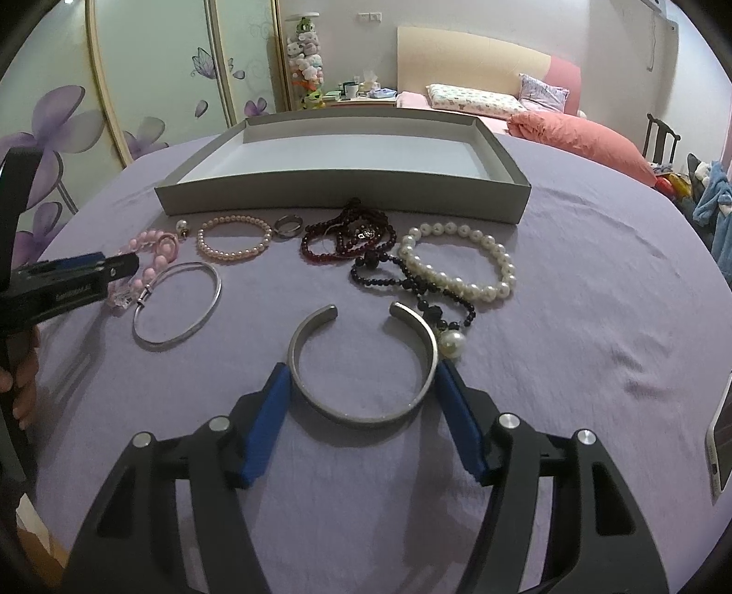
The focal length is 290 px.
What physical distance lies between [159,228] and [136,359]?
14.8 centimetres

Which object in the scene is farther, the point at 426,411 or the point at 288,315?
the point at 288,315

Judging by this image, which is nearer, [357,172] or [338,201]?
[357,172]

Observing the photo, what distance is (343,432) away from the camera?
10.9 cm

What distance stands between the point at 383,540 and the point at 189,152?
1.746ft

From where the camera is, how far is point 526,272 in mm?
164

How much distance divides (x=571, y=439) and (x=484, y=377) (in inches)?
2.37

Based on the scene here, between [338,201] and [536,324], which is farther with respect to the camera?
[338,201]

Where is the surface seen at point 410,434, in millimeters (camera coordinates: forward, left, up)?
(108, -19, -57)

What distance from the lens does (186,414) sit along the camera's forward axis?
11.1 cm

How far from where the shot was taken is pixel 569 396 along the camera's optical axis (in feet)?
0.361

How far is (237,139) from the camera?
324 millimetres

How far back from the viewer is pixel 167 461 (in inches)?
2.26

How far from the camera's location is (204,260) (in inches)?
7.11

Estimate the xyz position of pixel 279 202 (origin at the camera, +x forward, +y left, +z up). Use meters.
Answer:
(0.208, 0.068, 0.074)

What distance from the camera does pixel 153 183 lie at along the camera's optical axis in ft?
0.974

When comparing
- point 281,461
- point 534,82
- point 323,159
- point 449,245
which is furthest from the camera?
point 534,82

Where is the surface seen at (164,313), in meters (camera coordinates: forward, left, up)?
(0.151, 0.131, -0.011)

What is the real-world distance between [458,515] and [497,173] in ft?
0.886

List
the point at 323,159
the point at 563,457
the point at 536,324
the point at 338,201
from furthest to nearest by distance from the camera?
the point at 323,159, the point at 338,201, the point at 536,324, the point at 563,457

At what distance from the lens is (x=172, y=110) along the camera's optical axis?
2.651ft

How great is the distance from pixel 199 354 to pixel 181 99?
53.92 inches

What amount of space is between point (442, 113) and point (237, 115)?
1520 mm
